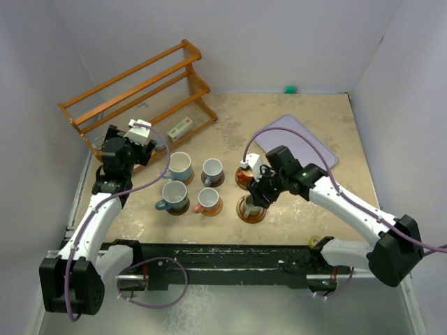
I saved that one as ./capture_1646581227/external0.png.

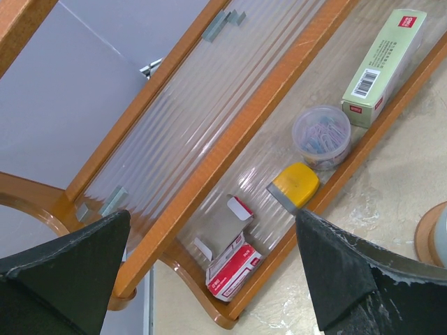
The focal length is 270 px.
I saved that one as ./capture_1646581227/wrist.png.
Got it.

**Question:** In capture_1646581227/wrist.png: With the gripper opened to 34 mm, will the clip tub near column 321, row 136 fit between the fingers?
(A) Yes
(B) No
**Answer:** (B)

